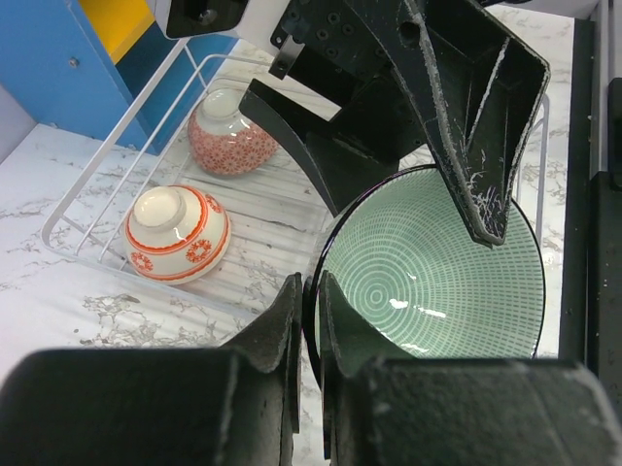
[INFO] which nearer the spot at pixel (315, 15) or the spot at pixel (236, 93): the spot at pixel (315, 15)
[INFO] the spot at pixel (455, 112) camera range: 0.144 metres
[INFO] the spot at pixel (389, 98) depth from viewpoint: 0.194 metres
